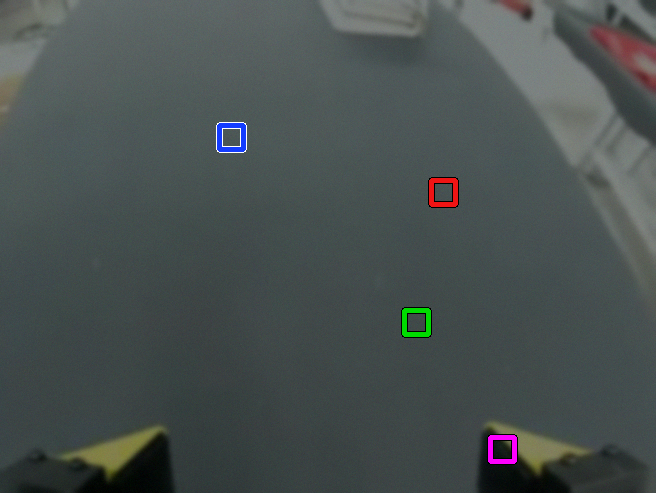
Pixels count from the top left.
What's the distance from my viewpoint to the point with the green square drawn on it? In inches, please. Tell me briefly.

Depth: 12.7 in.

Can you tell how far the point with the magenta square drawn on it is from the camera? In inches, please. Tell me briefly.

Depth: 3.7 in.

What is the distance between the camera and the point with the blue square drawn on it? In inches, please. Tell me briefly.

It's 16.1 in away.

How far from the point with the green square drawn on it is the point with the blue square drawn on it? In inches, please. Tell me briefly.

Around 9.8 in, point to point.

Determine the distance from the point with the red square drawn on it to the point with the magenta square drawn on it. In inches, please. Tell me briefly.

Approximately 13.6 in.

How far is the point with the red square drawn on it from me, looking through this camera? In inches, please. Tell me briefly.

16.4 in, roughly.

